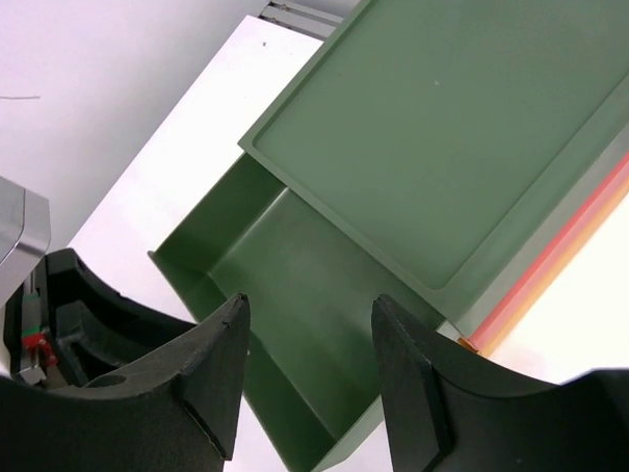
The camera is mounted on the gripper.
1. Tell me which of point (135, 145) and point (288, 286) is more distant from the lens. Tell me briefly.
Point (135, 145), by depth.
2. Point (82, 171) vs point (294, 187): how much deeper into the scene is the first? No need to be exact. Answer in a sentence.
It's 0.49 metres farther away.
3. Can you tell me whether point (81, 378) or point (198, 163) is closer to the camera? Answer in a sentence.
The closer one is point (81, 378).
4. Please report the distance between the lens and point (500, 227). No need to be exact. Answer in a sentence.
It's roughly 0.19 metres from the lens.
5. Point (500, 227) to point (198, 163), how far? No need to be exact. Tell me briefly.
0.53 metres
